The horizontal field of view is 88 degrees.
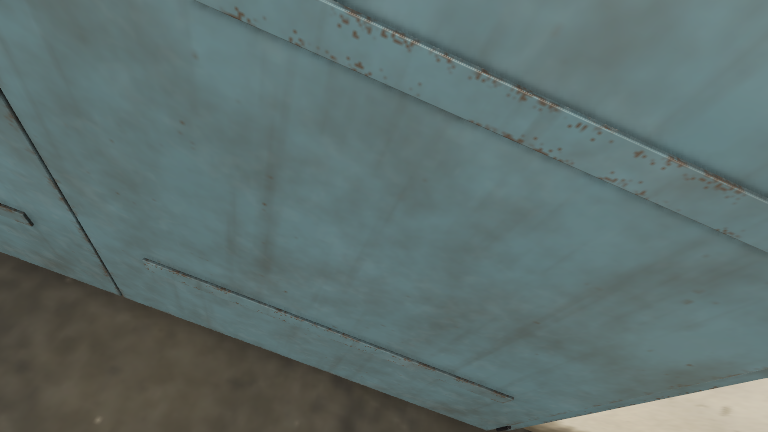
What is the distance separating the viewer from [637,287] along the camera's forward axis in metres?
0.401

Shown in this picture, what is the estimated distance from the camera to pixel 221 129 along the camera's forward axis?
379 mm

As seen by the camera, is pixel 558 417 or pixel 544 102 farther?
pixel 558 417

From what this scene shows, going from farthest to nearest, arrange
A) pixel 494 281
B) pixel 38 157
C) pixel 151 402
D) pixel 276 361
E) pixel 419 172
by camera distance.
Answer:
pixel 276 361
pixel 151 402
pixel 38 157
pixel 494 281
pixel 419 172

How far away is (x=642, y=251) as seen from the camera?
1.182ft

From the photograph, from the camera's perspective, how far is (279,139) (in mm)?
369

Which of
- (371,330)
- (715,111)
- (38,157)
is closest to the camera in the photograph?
(715,111)

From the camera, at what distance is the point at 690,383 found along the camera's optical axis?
0.524m

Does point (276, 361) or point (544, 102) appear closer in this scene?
point (544, 102)

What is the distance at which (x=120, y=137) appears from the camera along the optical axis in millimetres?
430

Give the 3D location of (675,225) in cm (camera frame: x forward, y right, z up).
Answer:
(32.7, 24.0, -0.8)

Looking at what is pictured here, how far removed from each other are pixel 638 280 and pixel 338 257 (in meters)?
0.330

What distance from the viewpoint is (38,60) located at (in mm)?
371

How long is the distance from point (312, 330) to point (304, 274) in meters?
0.194

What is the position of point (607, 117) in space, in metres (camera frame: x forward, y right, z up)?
(0.271, 0.152, 0.067)

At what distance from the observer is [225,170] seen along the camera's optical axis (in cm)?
42.7

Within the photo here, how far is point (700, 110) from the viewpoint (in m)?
0.251

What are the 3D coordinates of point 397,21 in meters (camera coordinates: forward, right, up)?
(0.257, 0.009, 0.126)

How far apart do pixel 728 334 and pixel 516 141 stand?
1.133 ft

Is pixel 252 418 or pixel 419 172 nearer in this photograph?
pixel 419 172

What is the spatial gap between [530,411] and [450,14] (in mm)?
766

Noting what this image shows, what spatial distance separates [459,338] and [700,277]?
1.049ft

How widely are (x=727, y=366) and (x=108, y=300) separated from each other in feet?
3.596
